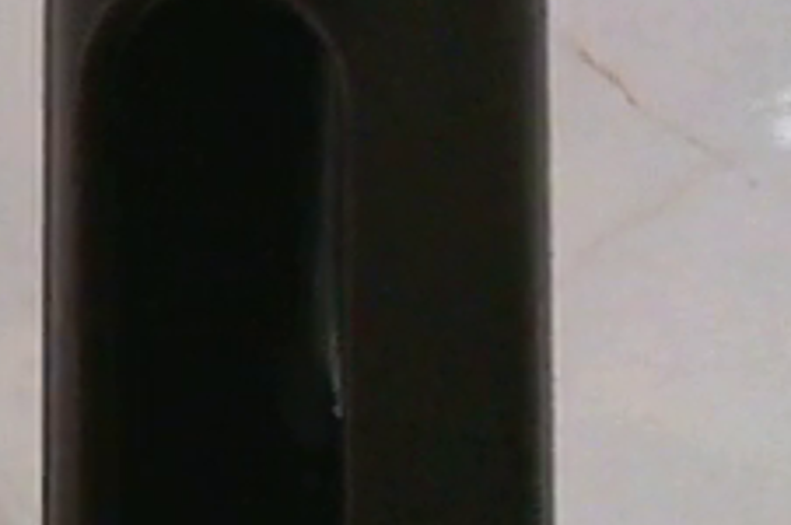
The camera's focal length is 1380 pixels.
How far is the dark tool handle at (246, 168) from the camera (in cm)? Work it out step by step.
Actual span: about 2.0 cm
Edges: (50, 168), (544, 168)
Span in pixels = 544 - 50 = 494 px
Depth = focal length * actual span / span in pixels = 1380 * 2.0 / 494 = 5.6 cm
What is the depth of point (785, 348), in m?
0.25
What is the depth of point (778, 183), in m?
0.23
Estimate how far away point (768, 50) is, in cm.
21.2
